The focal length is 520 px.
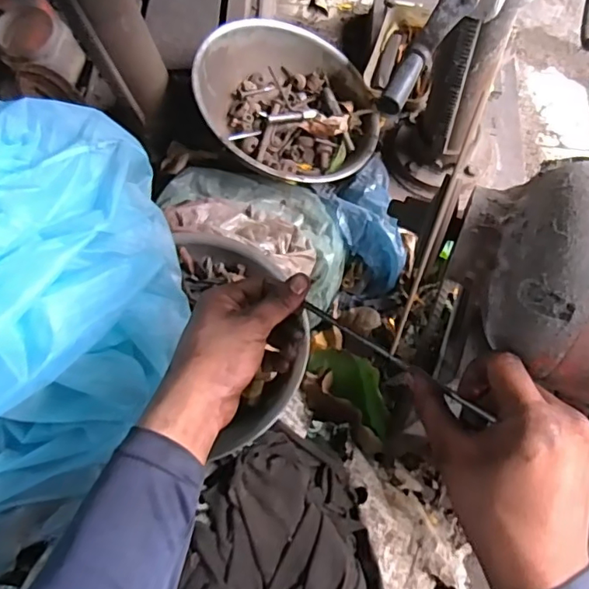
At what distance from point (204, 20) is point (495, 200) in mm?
777

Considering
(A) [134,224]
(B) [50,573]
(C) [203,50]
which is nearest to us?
(B) [50,573]

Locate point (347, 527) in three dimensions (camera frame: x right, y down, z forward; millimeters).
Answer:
(62, 244, 607)

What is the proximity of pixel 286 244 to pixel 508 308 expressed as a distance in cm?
40.5

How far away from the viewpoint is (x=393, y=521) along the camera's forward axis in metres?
0.628

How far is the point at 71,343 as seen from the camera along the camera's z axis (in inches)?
16.93

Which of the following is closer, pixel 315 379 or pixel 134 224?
pixel 134 224

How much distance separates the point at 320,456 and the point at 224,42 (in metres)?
0.575

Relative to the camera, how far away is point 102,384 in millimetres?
446

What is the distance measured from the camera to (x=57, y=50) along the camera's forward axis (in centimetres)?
82.3

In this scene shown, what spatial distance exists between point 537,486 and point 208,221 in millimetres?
491

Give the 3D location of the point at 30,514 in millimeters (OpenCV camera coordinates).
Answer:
(-192, 157, 440)

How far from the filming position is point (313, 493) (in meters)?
0.605

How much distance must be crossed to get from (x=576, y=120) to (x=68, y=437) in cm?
85.0

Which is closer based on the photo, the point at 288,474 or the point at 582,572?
the point at 582,572

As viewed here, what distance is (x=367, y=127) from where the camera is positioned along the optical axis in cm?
77.6

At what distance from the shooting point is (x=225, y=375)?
363mm

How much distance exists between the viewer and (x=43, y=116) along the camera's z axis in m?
0.472

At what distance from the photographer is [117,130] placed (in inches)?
21.04

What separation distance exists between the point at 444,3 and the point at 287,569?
0.557 metres

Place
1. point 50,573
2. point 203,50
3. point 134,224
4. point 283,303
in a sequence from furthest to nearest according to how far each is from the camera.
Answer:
point 203,50 > point 134,224 > point 283,303 > point 50,573

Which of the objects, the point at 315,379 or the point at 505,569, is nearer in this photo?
the point at 505,569

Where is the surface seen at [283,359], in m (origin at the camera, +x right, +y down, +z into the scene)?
(-0.006, 0.047, 0.424)
